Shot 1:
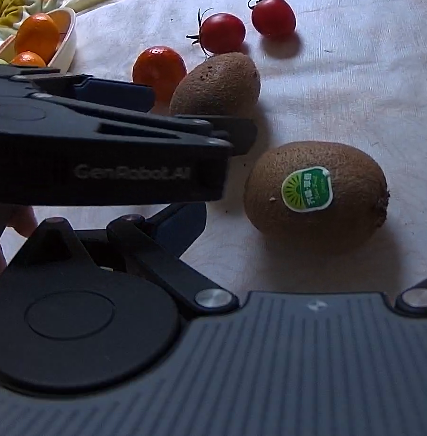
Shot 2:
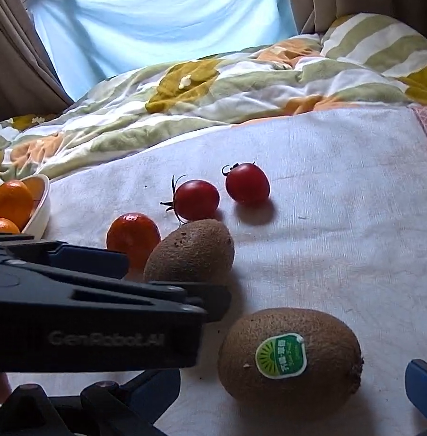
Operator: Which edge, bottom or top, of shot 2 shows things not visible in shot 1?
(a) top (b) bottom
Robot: a
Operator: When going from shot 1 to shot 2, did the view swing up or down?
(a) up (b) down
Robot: a
